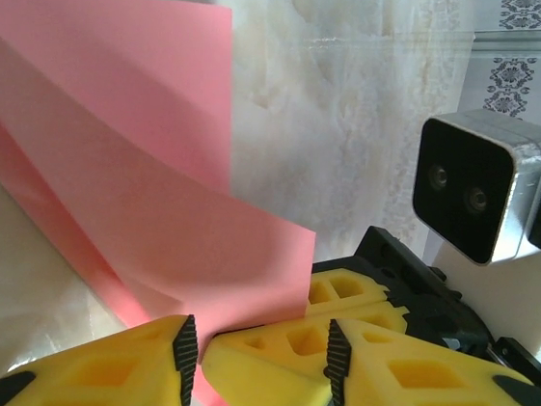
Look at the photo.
Does the surface at (x=20, y=155) appear deeper in the image than the surface at (x=239, y=8)? Reply YES or NO.
NO

How far is the surface at (x=239, y=8) to the surface at (x=443, y=171) in cm?
9

How far would I have to move to get from the surface at (x=253, y=130) to the surface at (x=323, y=16) in a straight line in cm?
7

I want to know how far the surface at (x=443, y=171) is from the camera. In cm, please.
13

Is the surface at (x=323, y=16) less than 30 centimetres away from where the picture was taken? Reply YES or NO.
YES

